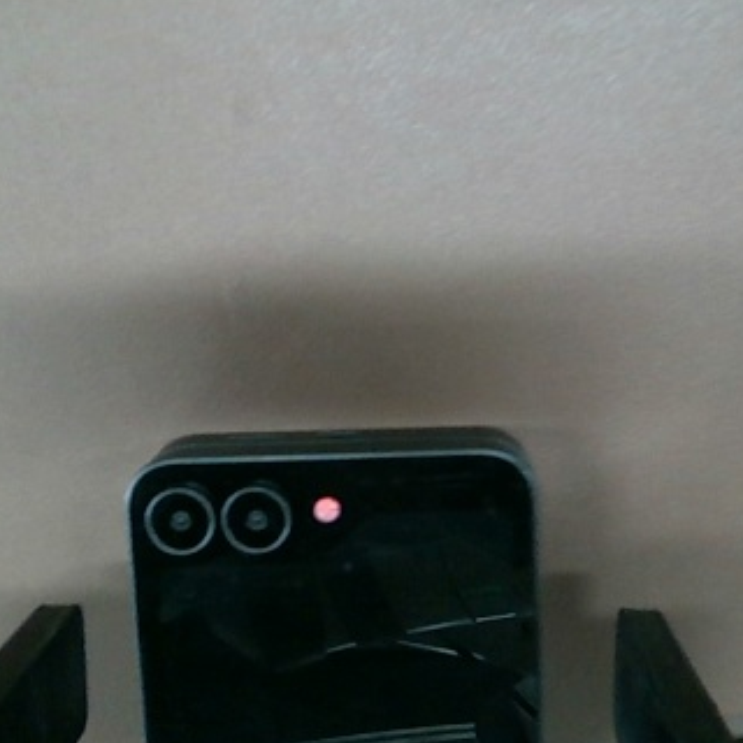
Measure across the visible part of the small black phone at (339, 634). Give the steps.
Physical size: about 7.0 cm
Opposite edges: (138, 639), (537, 630)
Size in the image = sqrt((537 - 138)^2 + (639 - 630)^2) = 399 px
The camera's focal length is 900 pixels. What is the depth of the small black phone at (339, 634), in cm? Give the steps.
Depth = focal length * physical size / size in the image = 900 * 7.0 / 399 = 15.8 cm
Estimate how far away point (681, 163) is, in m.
0.16
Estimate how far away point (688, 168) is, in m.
0.16
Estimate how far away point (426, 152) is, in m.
0.16
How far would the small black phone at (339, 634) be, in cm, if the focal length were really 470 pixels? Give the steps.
Depth = focal length * physical size / size in the image = 470 * 7.0 / 399 = 8.2 cm
